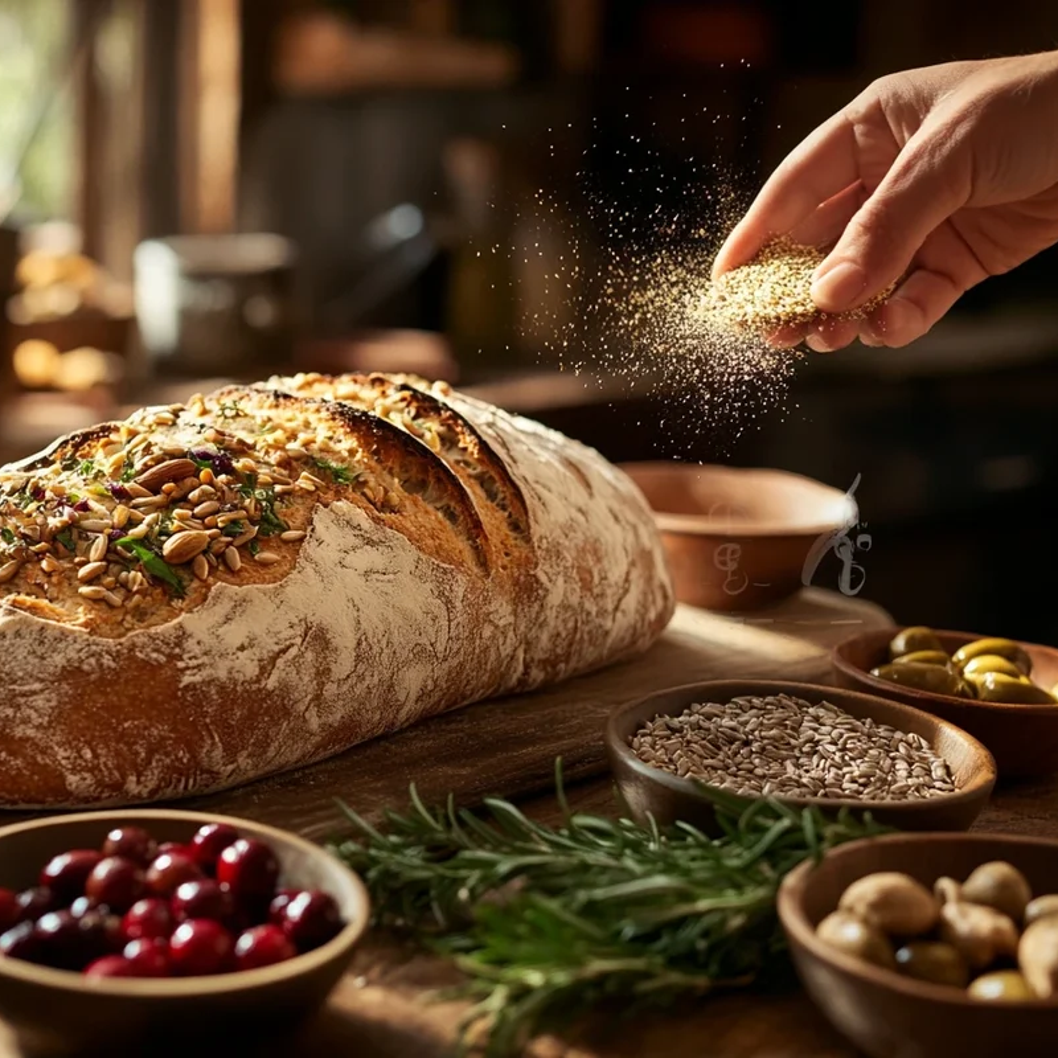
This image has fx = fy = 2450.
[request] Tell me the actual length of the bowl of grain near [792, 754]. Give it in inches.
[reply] 4.8
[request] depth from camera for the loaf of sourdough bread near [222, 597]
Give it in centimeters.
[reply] 78.7
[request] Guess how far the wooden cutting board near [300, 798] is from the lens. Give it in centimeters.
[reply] 79.3
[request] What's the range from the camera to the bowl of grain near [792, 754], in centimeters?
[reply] 76.8
